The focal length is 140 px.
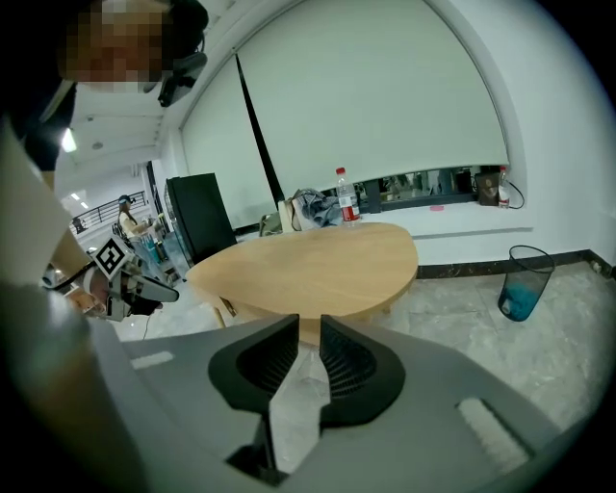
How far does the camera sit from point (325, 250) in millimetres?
402

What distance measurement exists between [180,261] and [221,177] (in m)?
1.461

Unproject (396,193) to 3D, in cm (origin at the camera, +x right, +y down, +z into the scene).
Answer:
(65.0, -36.9, 96.4)

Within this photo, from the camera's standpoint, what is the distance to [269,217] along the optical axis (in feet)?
3.907

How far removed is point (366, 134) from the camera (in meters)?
0.747

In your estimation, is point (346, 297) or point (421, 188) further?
point (421, 188)

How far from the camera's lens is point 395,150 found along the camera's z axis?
706 mm

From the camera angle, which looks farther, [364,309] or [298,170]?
[298,170]

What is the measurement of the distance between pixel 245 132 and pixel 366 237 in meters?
1.486

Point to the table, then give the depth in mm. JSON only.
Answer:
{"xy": [318, 265], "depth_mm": 333}

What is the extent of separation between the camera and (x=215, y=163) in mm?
1496

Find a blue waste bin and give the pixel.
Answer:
[526,280]

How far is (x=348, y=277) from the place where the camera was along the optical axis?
252 millimetres

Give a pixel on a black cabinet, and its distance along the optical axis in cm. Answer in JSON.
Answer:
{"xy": [199, 217], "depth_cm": 91.7}

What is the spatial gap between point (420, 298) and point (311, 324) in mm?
725

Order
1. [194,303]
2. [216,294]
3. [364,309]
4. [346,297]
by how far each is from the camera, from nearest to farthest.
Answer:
[364,309] → [346,297] → [216,294] → [194,303]

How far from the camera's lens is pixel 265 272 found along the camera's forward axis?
0.372 metres

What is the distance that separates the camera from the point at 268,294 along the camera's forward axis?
0.273 m

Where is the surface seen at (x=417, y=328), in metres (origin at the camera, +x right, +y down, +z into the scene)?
(0.451, 0.364, 0.469)

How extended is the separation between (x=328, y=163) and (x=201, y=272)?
3.353 feet
